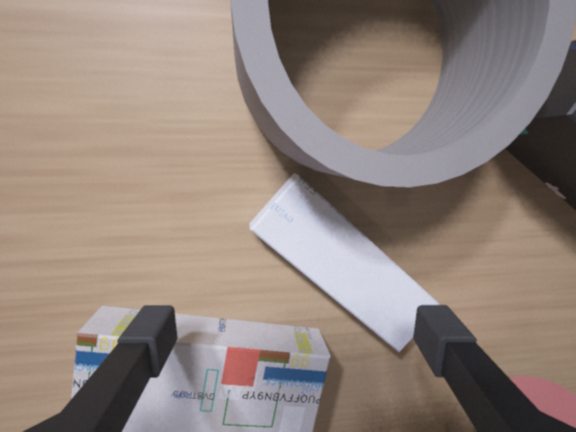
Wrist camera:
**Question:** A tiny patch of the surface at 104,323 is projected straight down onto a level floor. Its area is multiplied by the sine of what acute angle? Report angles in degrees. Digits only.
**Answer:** 0

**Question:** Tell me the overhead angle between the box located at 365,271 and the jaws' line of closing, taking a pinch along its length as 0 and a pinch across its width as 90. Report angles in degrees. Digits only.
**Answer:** 42

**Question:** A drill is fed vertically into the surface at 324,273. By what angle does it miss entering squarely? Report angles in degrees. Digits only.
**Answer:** 0

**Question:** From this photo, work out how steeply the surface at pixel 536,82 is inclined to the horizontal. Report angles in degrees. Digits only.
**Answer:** 0

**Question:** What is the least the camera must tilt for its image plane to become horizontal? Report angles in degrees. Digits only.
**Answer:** 14

